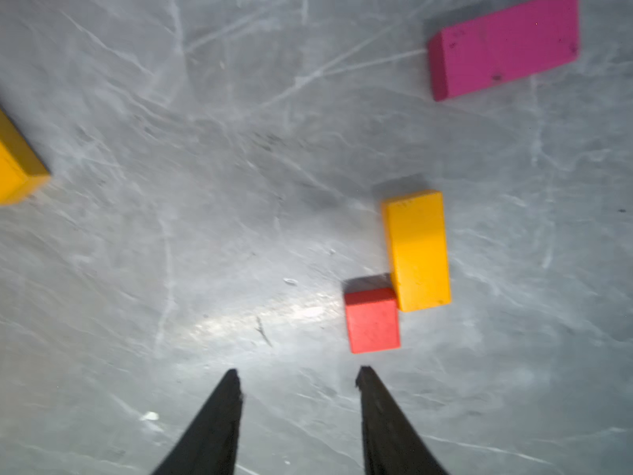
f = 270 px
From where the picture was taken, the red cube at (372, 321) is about 159 mm away.
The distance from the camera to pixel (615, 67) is 144 mm.
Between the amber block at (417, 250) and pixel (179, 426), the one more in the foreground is the amber block at (417, 250).
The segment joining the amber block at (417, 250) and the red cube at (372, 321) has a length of 47 mm.
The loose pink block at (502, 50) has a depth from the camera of 127 mm.
